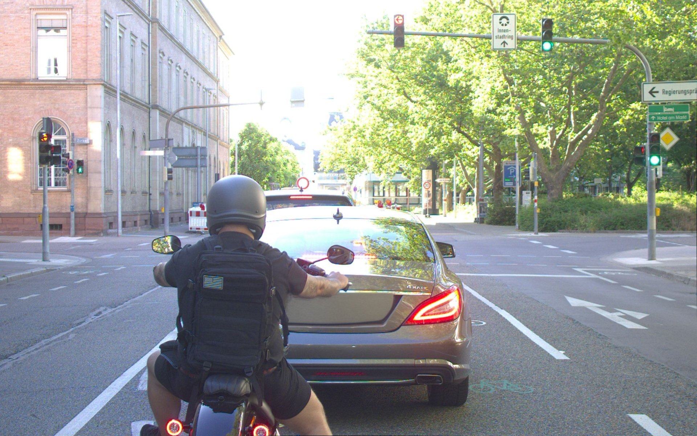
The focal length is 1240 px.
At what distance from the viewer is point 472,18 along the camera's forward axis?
52720 millimetres

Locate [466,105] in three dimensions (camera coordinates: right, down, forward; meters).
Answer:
(6.72, -5.99, 69.64)

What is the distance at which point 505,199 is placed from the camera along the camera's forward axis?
7240 centimetres

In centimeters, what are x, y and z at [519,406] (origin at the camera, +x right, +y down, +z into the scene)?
(128, 142, 920)

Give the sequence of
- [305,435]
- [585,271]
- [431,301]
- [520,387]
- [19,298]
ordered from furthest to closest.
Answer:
[585,271] > [19,298] > [520,387] > [431,301] > [305,435]

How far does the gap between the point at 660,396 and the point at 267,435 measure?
565cm

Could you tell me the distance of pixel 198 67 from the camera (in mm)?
72672

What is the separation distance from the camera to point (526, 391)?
389 inches

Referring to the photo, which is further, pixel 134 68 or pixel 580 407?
pixel 134 68

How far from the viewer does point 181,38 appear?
65729mm

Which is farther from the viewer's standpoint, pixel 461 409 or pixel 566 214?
pixel 566 214

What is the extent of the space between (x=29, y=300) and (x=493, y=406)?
11415mm

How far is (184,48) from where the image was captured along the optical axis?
67.4 meters

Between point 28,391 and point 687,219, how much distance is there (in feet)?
148

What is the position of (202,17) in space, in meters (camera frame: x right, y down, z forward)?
(-8.73, -11.81, 75.52)

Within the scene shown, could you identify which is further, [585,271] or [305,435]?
[585,271]

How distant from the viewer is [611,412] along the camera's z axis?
9.00 m

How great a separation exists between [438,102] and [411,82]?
3.91 meters

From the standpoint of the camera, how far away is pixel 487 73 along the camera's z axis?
192ft

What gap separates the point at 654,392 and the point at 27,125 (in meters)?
41.5

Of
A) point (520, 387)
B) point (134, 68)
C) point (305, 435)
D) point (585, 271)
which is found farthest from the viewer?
point (134, 68)

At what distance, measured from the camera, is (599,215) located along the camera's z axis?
53929 mm

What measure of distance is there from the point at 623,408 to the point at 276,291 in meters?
4.93
